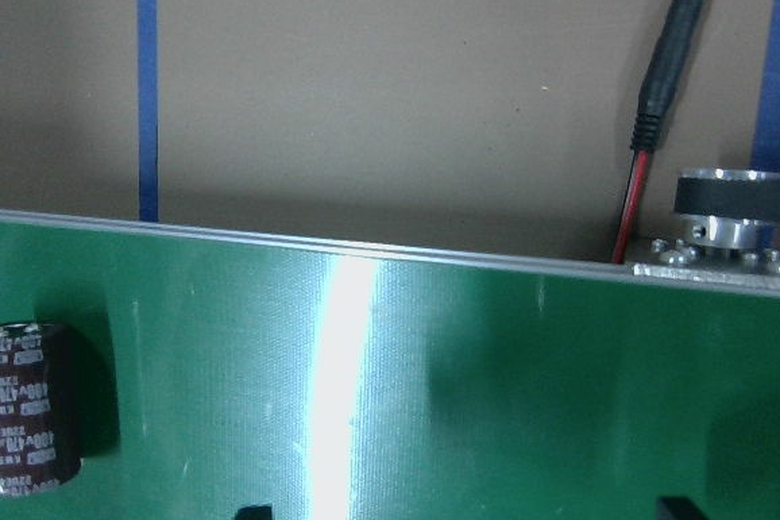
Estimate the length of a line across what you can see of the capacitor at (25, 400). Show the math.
True span ≈ 5.3 cm
Endpoints: (20, 324), (33, 493)
Apparent span = √((33 − 20)² + (493 − 324)²) = 169 px
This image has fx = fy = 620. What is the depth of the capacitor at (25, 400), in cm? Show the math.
Depth = focal length × true span / apparent span = 620 × 5.3 / 169 = 19.4 cm
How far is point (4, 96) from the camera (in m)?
0.291
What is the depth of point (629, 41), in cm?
20.7
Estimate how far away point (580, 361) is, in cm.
16.3
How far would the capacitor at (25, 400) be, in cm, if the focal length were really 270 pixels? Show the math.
Depth = focal length × true span / apparent span = 270 × 5.3 / 169 = 8.5 cm
